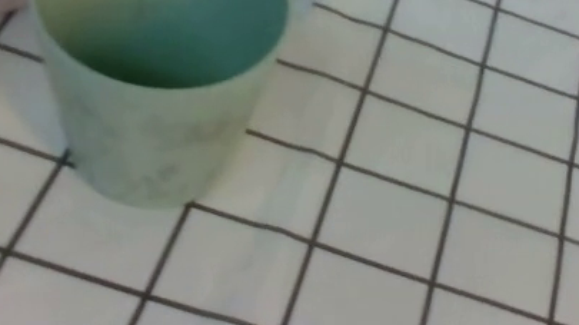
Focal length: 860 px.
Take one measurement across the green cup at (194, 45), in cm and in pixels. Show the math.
Physical size ≈ 7.4 cm
Edges: (49, 83), (287, 22)
Size in pixels = √((287 - 49)² + (83 - 22)²) = 246 px
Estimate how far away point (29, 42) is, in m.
0.343
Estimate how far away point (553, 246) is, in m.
0.353
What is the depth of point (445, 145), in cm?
36.8
